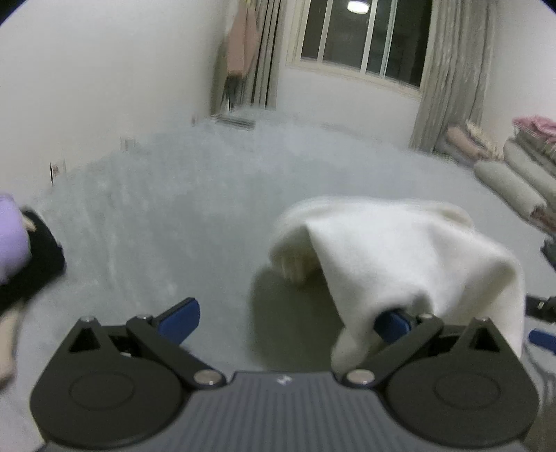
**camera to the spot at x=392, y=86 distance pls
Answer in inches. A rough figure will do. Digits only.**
79

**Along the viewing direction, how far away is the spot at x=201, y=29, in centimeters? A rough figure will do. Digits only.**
144

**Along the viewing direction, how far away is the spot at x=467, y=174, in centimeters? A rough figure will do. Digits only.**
116

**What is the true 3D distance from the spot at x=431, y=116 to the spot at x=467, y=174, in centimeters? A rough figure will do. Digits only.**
118

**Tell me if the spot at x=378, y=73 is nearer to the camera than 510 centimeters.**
Yes.

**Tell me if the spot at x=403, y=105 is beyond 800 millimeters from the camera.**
Yes.

